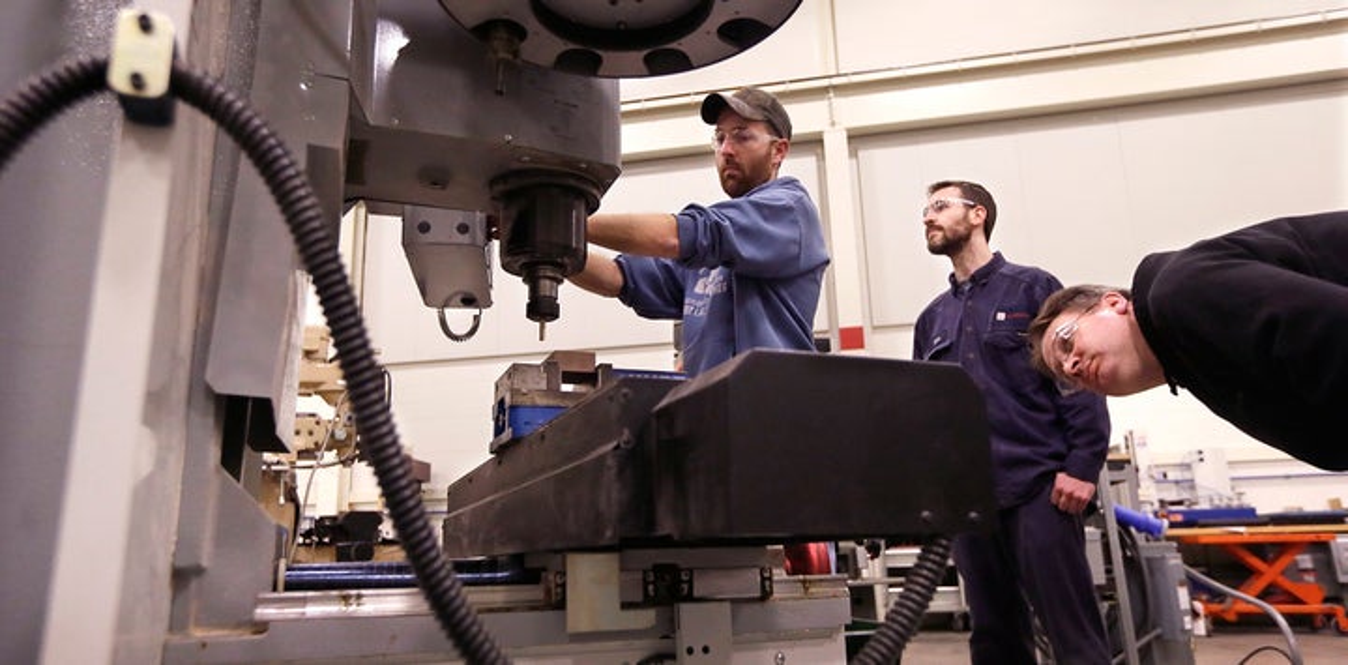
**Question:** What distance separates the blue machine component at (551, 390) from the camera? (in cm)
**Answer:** Depth: 171 centimetres.

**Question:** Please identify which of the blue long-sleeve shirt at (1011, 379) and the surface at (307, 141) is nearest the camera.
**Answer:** The surface at (307, 141) is nearer.

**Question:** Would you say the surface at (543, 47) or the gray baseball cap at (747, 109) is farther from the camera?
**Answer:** The gray baseball cap at (747, 109) is the more distant one.

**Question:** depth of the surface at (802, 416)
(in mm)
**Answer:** The depth is 1053 millimetres.

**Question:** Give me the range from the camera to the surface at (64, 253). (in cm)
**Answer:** Maybe 103 centimetres.

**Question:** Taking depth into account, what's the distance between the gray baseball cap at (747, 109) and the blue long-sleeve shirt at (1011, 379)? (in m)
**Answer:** Around 1.17 metres, point to point.

